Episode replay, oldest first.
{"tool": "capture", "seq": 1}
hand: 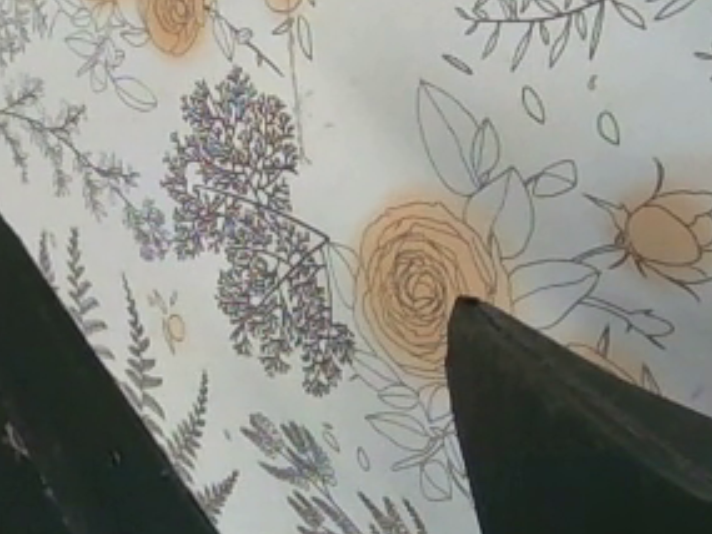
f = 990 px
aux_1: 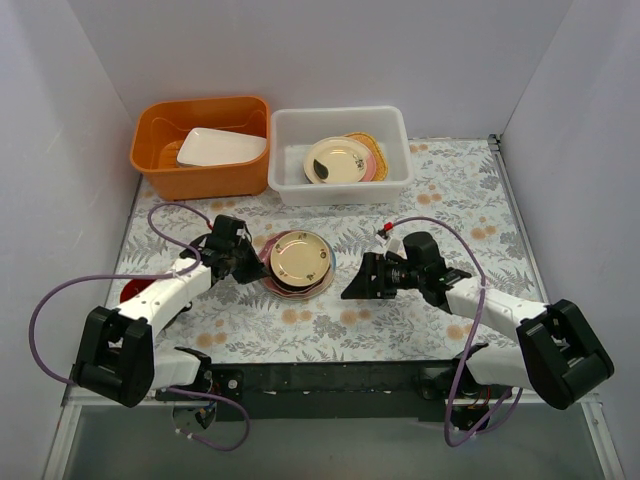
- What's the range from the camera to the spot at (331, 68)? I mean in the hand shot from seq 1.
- 8.8 inches
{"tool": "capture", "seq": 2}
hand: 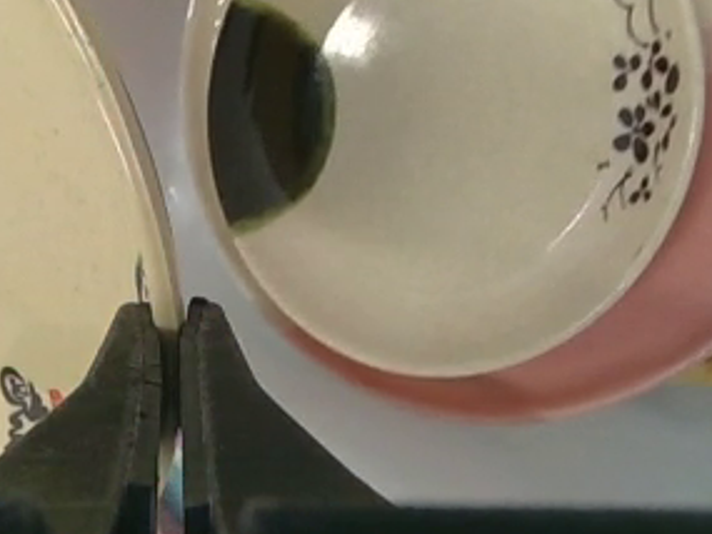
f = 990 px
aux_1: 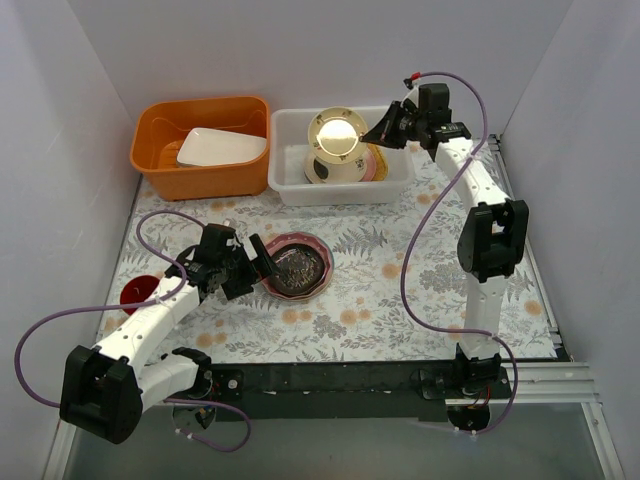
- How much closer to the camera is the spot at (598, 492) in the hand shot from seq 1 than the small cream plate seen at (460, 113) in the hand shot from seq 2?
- 7.5 inches
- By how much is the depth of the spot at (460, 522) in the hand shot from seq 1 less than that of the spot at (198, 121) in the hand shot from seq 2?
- 4.3 inches
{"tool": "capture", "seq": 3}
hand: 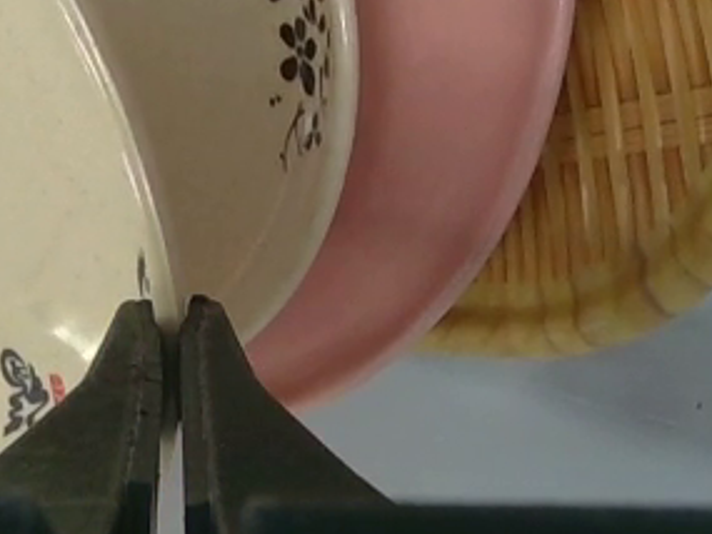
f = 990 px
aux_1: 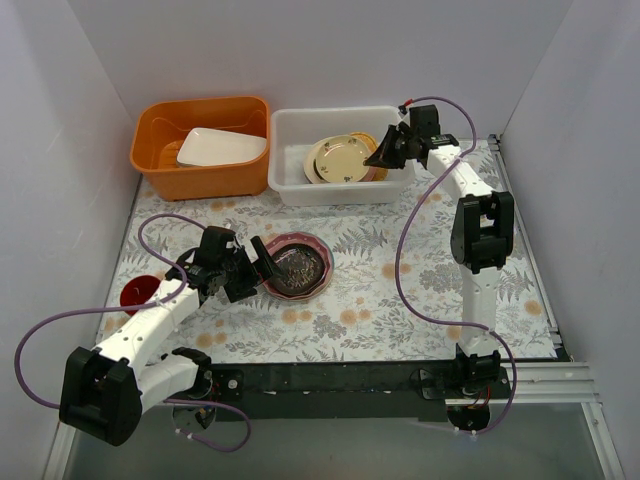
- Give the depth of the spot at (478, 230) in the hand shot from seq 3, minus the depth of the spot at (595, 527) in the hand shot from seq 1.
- 2.8 inches
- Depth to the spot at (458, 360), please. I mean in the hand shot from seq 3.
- 10.4 inches
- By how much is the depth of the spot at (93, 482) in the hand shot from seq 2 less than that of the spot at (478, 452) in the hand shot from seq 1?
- 2.4 inches
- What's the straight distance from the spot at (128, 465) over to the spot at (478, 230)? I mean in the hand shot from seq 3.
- 4.0 inches
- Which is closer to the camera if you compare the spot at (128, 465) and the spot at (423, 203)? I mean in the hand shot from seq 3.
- the spot at (128, 465)
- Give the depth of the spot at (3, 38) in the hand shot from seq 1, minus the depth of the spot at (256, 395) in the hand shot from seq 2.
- 8.5 inches
